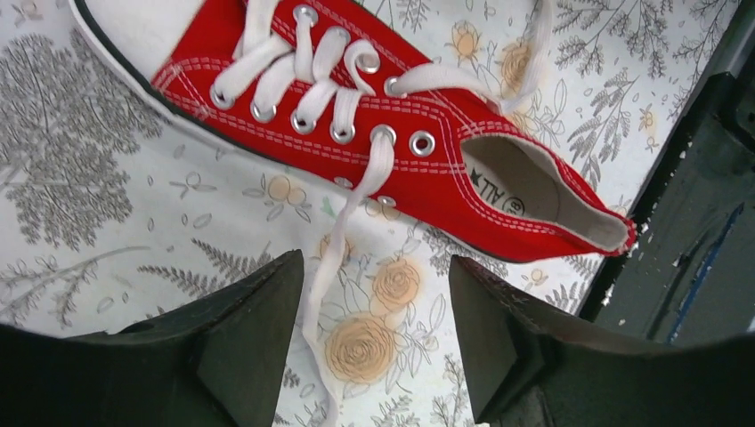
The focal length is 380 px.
Distance from the end of the fingers to the floral cloth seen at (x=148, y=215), please.
0.117 m.
Where does the sneaker seen at (x=287, y=77) sit laterally compared with the fingertips?
0.033 m to the left.
distance camera the sneaker seen at (x=287, y=77)
0.145 m.
